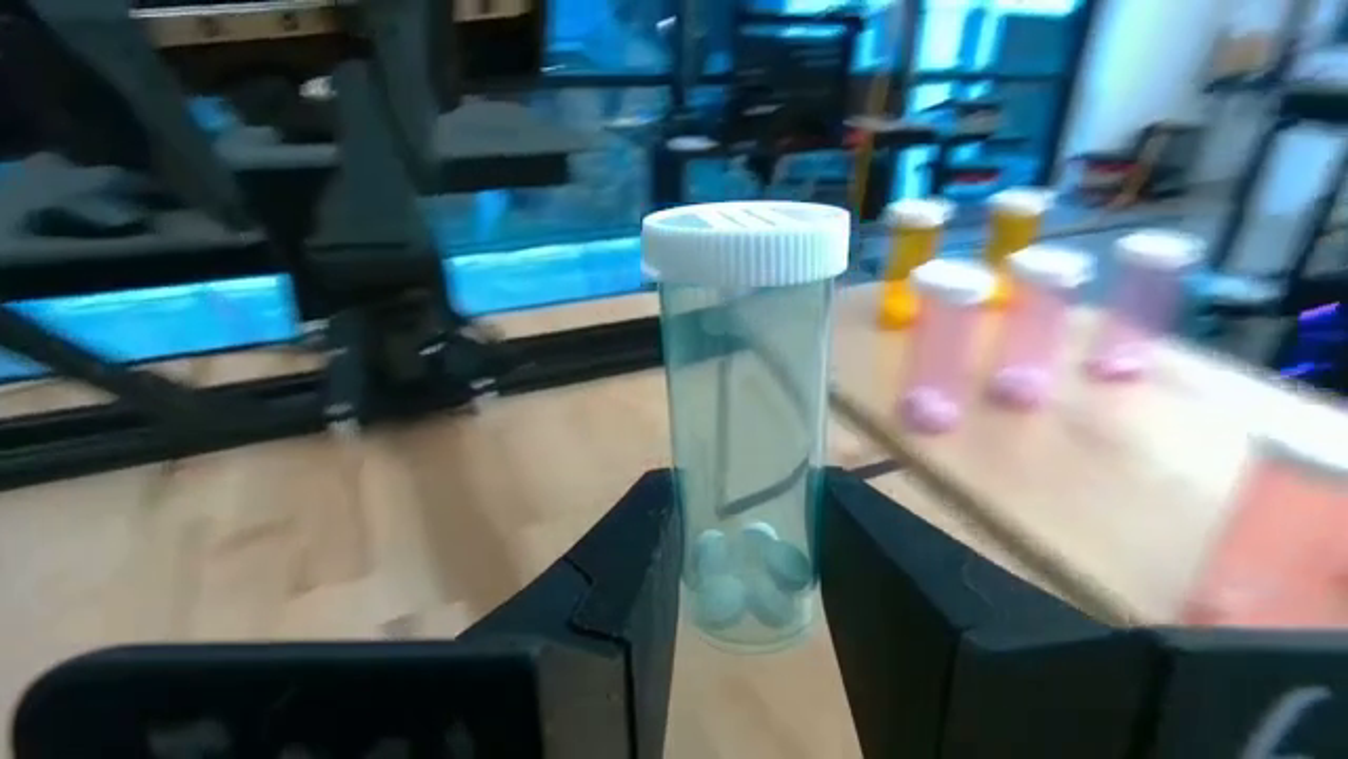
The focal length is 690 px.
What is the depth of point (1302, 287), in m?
2.254
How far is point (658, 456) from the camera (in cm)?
50.9
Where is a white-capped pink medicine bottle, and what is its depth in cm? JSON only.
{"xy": [953, 283], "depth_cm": 24.1}
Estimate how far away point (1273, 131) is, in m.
2.819
